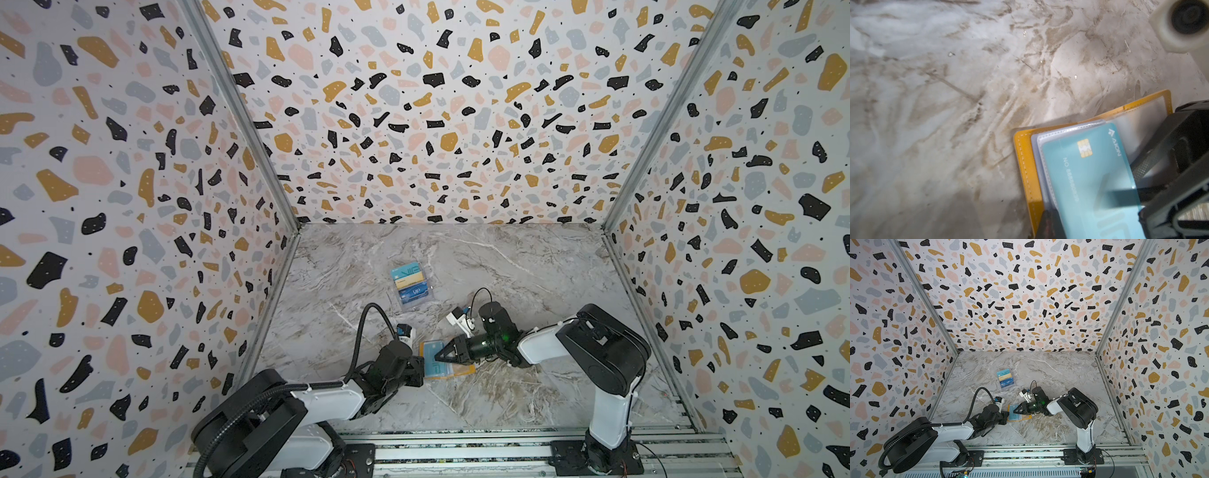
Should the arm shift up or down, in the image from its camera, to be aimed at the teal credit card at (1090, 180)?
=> up
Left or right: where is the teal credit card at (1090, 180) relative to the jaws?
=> right
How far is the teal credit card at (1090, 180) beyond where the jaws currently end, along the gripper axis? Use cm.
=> 1.1 cm
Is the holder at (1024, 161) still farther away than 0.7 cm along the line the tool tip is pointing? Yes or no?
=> yes
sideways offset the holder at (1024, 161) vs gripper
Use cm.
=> left: 1.6 cm
